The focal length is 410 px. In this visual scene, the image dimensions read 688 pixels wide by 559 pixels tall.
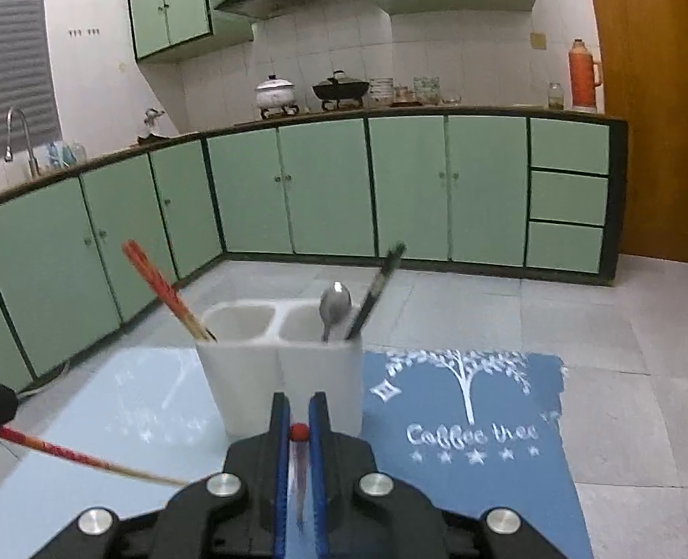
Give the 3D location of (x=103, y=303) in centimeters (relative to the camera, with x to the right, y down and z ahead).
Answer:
(-101.4, 9.3, 152.4)

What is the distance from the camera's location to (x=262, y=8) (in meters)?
1.966

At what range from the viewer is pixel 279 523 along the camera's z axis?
7.0 cm

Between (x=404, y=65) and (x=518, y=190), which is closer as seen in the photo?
(x=518, y=190)

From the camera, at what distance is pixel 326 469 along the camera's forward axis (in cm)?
8.6

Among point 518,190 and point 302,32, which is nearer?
point 518,190

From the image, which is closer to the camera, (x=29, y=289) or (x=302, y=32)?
(x=29, y=289)

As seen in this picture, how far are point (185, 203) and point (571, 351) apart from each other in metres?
1.910

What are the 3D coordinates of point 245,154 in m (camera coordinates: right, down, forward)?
(-0.510, -0.672, 2.066)

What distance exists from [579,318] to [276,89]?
187.3 centimetres

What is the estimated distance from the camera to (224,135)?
2058 millimetres

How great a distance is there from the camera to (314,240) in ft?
7.049

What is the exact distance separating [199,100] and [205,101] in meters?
0.057

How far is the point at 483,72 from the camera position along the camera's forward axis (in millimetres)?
1950

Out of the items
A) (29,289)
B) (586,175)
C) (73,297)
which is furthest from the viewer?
(586,175)

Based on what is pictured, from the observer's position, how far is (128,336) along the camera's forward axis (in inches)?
64.11

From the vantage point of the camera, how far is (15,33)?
51.81 inches

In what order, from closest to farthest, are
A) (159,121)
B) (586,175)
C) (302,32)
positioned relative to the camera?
(586,175) → (302,32) → (159,121)

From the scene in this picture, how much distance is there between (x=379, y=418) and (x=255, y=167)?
1898 mm

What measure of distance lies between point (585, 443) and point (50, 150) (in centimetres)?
255.9

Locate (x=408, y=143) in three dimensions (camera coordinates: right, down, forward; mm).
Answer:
(298, -611, 1764)

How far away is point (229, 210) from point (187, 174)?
1.120ft

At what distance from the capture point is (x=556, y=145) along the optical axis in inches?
59.94
